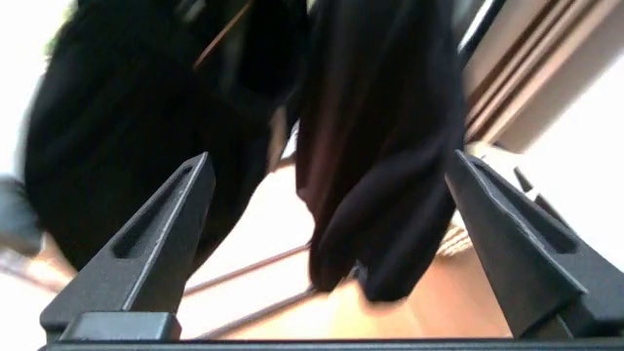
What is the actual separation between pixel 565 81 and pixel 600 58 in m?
0.11

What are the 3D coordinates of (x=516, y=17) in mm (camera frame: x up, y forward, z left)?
(469, 936, -614)

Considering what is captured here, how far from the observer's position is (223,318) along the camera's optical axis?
1.07 meters

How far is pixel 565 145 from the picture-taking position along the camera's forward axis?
119.5 cm

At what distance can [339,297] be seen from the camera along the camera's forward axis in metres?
1.17

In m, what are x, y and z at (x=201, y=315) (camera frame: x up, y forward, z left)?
(-0.473, 1.062, 0.364)

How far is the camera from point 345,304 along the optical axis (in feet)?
3.82

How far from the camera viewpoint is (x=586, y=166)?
116.4 cm

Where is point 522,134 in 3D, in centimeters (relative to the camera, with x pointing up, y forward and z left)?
(16.9, 130.6, -88.0)

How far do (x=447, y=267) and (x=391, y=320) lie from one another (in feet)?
1.07

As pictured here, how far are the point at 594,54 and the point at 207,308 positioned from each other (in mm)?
1527

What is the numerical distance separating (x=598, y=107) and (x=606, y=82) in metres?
0.09

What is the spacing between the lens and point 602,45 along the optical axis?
1.00m

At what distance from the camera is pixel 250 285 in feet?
3.73

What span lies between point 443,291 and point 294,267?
23.03 inches

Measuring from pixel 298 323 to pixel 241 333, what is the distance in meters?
0.20

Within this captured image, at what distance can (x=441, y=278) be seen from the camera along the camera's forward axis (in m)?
1.25

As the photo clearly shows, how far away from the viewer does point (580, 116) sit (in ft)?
3.67
